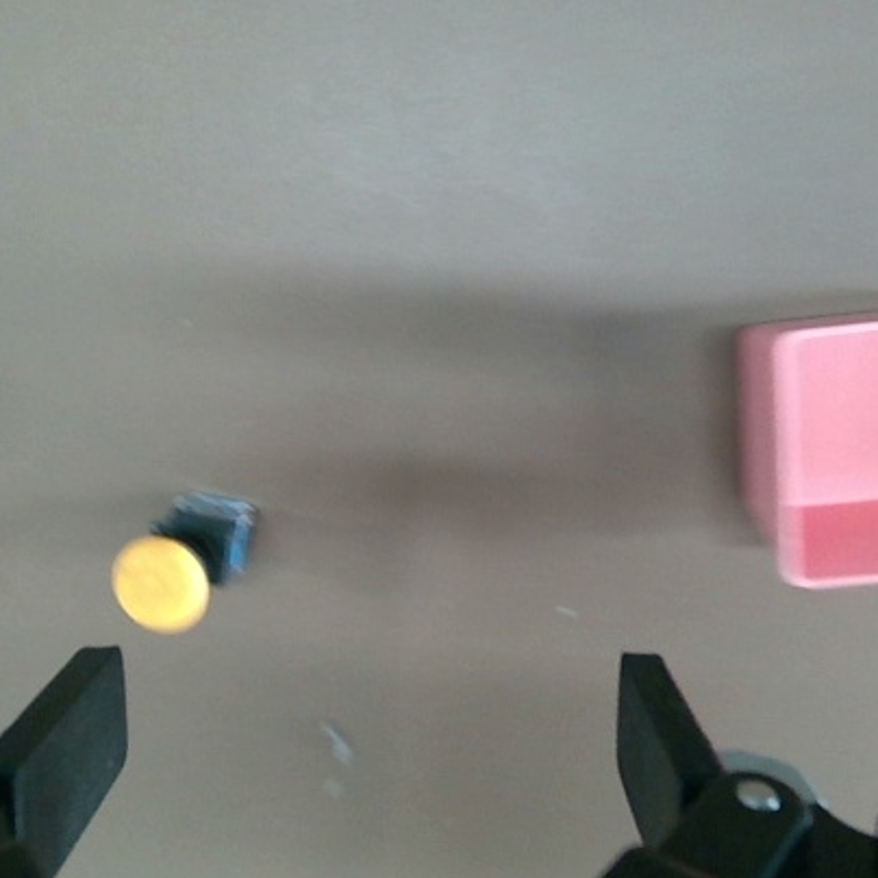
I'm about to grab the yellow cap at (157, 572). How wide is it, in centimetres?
The yellow cap at (157, 572) measures 4.1 centimetres across.
